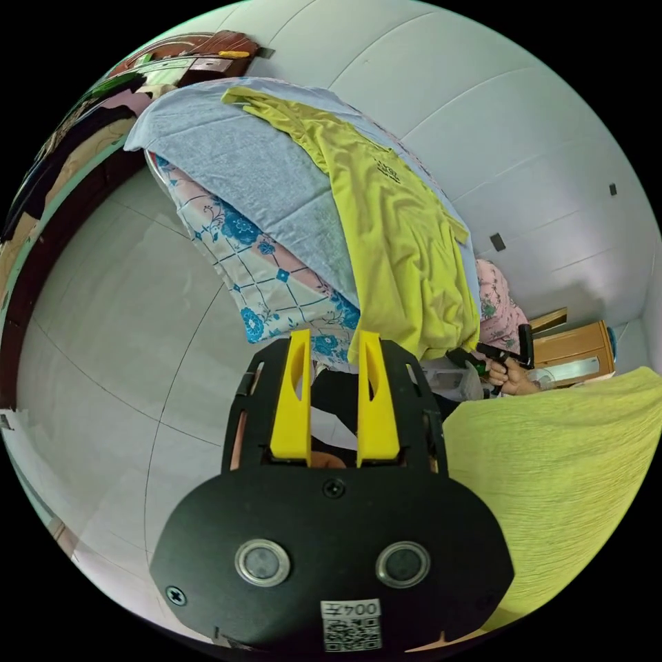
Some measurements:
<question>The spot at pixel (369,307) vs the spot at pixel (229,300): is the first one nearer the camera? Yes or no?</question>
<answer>yes</answer>
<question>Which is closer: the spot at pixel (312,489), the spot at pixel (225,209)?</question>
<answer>the spot at pixel (312,489)</answer>
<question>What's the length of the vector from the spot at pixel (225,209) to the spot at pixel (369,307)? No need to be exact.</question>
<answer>11 in</answer>
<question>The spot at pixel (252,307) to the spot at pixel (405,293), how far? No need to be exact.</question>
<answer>12 in</answer>
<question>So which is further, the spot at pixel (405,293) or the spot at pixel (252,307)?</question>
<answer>the spot at pixel (405,293)</answer>
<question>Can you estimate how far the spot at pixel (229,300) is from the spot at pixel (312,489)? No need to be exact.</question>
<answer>47 in</answer>
